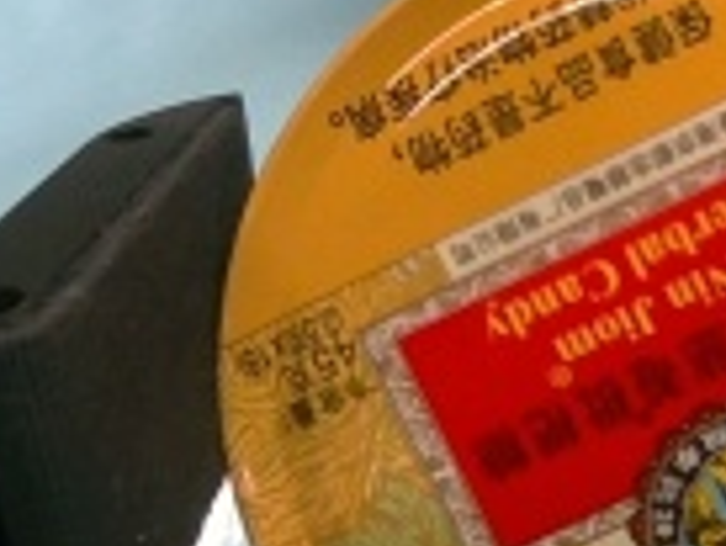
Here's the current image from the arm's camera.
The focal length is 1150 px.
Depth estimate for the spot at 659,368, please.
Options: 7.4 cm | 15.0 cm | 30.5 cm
7.4 cm
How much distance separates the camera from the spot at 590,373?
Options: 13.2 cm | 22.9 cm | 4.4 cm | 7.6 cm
7.6 cm
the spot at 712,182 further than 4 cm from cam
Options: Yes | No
Yes
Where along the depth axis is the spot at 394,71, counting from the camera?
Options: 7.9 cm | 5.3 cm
7.9 cm
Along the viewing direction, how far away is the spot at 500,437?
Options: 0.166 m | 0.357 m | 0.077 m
0.077 m
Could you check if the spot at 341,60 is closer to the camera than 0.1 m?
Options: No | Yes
Yes
